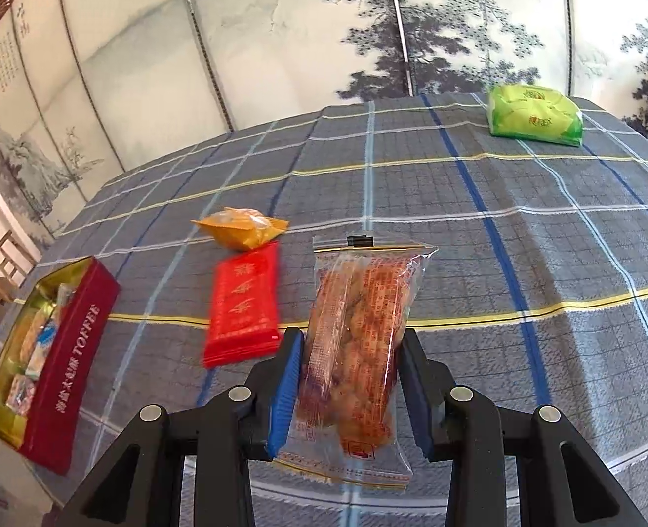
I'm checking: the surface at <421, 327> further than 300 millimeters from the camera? no
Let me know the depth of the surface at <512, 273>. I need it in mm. around 185 millimeters
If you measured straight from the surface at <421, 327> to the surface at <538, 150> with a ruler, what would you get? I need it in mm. around 295 millimeters
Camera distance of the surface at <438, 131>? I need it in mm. around 374 millimeters
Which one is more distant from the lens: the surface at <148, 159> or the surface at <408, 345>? the surface at <148, 159>
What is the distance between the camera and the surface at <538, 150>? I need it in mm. around 290 millimeters
